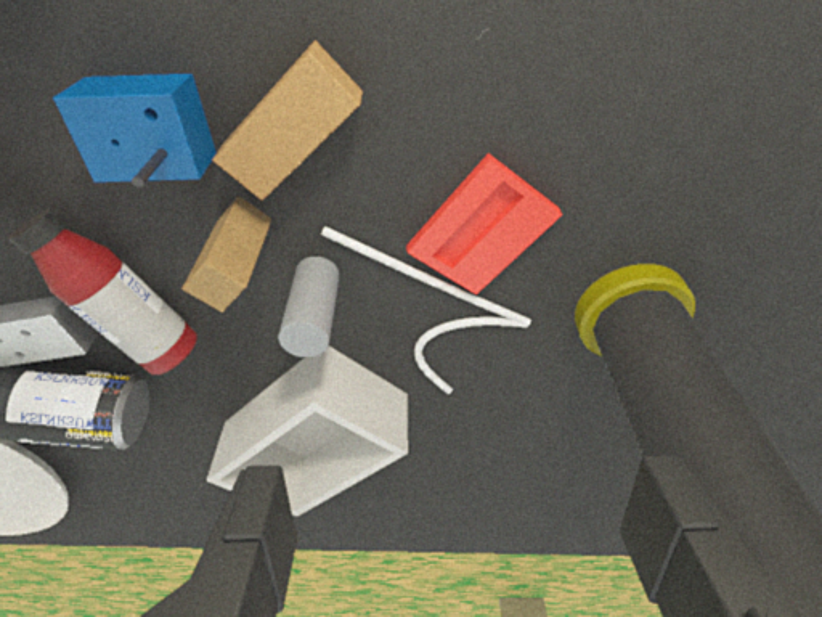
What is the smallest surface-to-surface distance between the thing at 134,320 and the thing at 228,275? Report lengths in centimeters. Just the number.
8
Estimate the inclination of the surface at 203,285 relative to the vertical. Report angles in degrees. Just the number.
90
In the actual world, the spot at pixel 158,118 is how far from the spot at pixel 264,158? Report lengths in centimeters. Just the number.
6
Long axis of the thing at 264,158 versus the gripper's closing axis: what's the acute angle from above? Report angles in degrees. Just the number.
41
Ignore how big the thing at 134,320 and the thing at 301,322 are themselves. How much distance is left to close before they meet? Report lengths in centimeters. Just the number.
10
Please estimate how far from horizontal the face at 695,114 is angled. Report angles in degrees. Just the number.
0
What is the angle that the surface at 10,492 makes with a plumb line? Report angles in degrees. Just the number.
90
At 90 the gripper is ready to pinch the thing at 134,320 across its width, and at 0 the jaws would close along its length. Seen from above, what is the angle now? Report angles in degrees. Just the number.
66
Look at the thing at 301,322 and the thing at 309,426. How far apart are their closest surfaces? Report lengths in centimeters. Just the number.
6
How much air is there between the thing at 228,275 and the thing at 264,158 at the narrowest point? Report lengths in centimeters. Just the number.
2
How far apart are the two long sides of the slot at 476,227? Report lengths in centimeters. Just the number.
2
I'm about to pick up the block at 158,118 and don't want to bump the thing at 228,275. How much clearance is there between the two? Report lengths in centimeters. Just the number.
3
